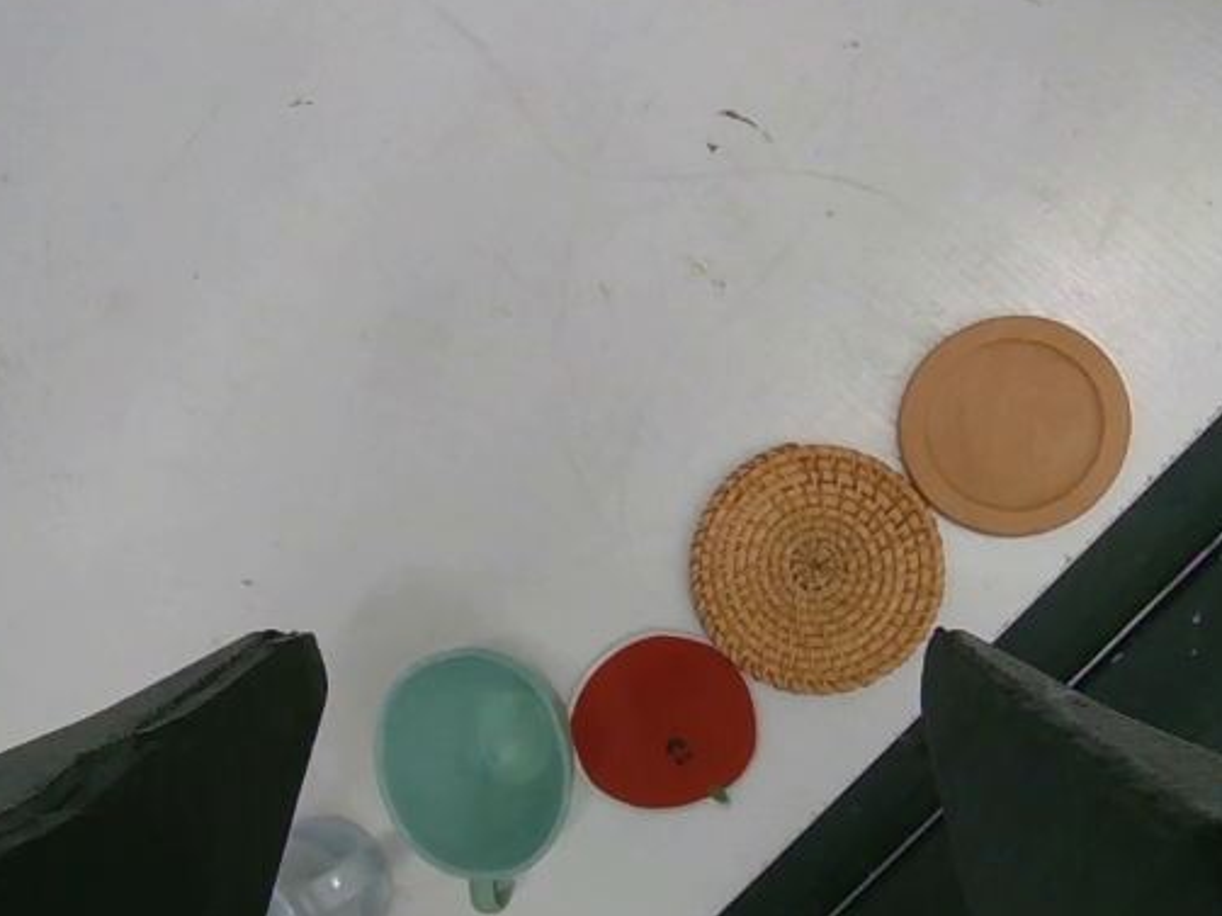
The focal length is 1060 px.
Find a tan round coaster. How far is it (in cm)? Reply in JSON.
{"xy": [1014, 423], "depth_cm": 43.3}
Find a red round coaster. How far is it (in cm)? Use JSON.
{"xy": [664, 722], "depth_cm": 47.6}
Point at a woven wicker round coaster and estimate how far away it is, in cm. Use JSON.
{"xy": [817, 567], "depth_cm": 45.4}
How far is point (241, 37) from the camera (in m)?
0.52
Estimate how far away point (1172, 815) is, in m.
0.08
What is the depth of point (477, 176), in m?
0.49
